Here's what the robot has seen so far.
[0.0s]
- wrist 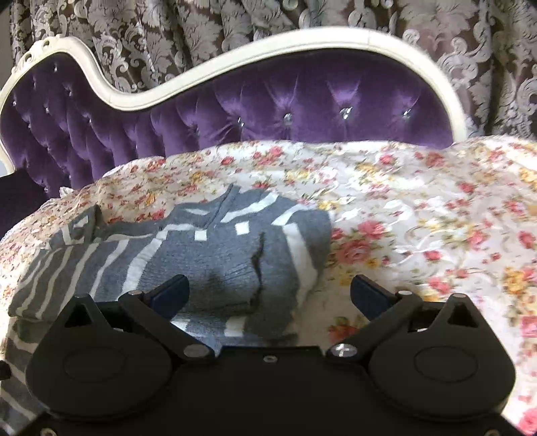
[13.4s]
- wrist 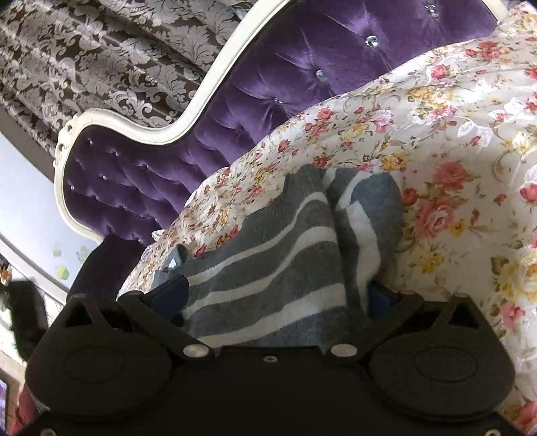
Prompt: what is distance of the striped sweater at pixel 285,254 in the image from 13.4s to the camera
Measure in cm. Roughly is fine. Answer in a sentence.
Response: The striped sweater at pixel 285,254 in the image from 13.4s sits 16 cm from the camera.

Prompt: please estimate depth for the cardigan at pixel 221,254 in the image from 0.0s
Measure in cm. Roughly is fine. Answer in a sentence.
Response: In camera coordinates, the cardigan at pixel 221,254 in the image from 0.0s has a depth of 18 cm.

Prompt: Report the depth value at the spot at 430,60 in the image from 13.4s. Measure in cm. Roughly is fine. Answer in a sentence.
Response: In camera coordinates, the spot at 430,60 in the image from 13.4s has a depth of 20 cm.

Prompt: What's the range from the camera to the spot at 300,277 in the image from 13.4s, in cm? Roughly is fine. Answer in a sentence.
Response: The spot at 300,277 in the image from 13.4s sits 13 cm from the camera.

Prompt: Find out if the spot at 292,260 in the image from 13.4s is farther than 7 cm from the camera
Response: Yes

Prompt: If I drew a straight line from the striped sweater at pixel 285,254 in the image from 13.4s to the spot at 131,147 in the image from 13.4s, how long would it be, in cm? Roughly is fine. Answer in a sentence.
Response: The estimated distance from the spot at 131,147 in the image from 13.4s to the striped sweater at pixel 285,254 in the image from 13.4s is 66 cm.

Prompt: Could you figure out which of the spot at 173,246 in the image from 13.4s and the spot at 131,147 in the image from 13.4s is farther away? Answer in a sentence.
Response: Comparing how far the spot at 173,246 in the image from 13.4s and the spot at 131,147 in the image from 13.4s are from the camera, the farther is the spot at 131,147 in the image from 13.4s.

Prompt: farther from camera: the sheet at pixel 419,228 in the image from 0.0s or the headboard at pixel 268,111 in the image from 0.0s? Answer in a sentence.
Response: Ranking the sheet at pixel 419,228 in the image from 0.0s and the headboard at pixel 268,111 in the image from 0.0s by depth, the farther comes out as the headboard.

